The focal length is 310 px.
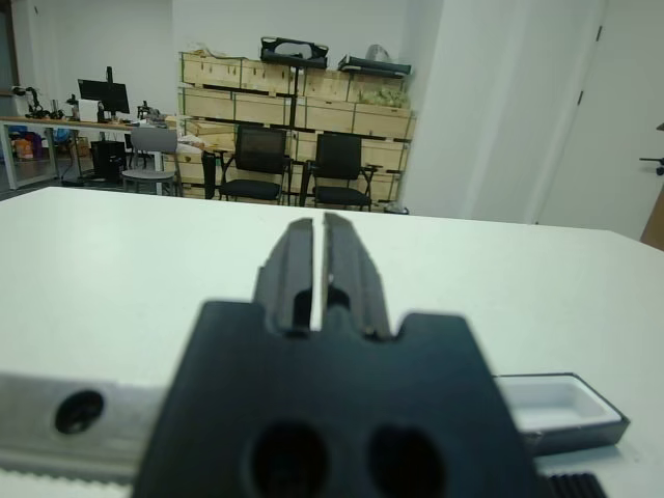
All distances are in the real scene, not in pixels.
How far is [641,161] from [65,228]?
270.5cm

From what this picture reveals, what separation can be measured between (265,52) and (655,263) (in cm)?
278.0

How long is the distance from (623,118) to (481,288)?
8.031 ft

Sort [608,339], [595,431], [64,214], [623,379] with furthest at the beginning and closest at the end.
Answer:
[64,214] > [608,339] > [623,379] > [595,431]

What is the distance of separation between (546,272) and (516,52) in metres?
2.473

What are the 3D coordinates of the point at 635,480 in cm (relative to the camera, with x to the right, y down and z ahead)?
(19.8, 14.2, 17.4)

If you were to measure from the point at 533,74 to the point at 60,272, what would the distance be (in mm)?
2938

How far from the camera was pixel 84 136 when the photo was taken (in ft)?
11.541

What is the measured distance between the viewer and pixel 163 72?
337.4cm

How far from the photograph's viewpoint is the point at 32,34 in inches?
127.57

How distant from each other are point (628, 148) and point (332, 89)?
2098mm

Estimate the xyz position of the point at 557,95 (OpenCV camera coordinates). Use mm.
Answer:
(1797, -1141, 2222)

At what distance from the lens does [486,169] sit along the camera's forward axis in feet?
7.986

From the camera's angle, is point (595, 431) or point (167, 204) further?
point (167, 204)

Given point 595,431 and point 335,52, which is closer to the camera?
point 595,431

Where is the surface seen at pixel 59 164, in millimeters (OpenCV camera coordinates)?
(-2985, -1013, 3561)

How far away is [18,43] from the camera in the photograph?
3.272 m

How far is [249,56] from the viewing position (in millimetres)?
2894

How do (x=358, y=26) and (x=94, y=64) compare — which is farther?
(x=94, y=64)

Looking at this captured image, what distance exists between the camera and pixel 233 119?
2701 mm

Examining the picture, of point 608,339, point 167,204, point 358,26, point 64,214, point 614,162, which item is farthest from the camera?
point 358,26

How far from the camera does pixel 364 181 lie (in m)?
2.784

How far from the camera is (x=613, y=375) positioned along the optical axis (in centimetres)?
26.8
